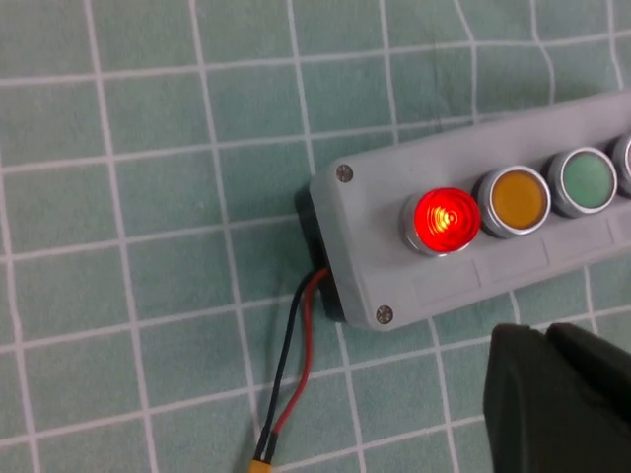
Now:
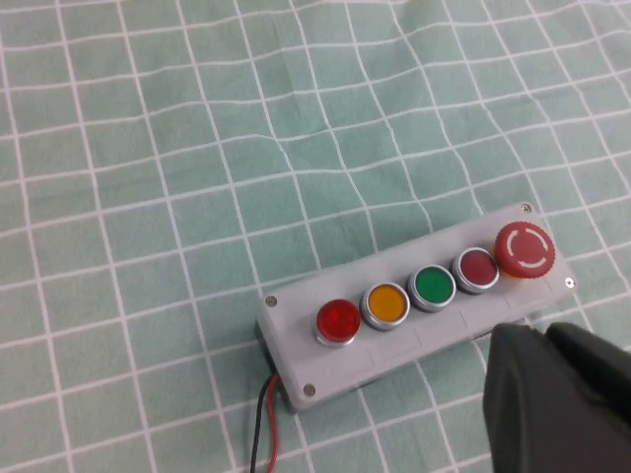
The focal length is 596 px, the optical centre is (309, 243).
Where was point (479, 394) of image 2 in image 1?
[575, 321]
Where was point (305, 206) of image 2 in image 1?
[387, 27]
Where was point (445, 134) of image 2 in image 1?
out of view
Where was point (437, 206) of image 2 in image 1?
[563, 56]
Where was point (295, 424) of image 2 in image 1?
[336, 334]
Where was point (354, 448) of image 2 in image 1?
[409, 373]
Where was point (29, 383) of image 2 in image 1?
out of view
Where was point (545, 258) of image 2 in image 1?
out of view
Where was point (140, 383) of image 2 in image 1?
[129, 257]
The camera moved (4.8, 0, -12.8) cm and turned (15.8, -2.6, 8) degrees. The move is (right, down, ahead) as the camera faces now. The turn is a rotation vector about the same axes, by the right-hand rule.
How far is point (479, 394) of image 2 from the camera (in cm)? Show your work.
Match in image 1: (575, 321)
Lens distortion: small
Corrected for the turn = (575, 321) rotated by (-15.8, 2.6, -8) degrees = (650, 457)
Shift in x = 650 - 479 = 171 px
Pixels from centre = 650 - 309 = 341 px
Depth = (focal length · move right - pixels from centre · move ahead) / shift = (596 · 4.8 - 341 · (-12.8)) / 171 = (2860.8 - (-4364.8)) / 171 = 7225.6 / 171 = 42.3 cm
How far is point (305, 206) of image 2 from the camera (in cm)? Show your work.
Match in image 1: (387, 27)
Lens distortion: small
Corrected for the turn = (387, 27) rotated by (-15.8, 2.6, -8) degrees = (391, 189)
Shift in x = 391 - 305 = 86 px
Pixels from centre = 391 - 309 = 82 px
Depth = (focal length · move right - pixels from centre · move ahead) / shift = (596 · 4.8 - 82 · (-12.8)) / 86 = (2860.8 - (-1049.6)) / 86 = 3910.4 / 86 = 45.5 cm
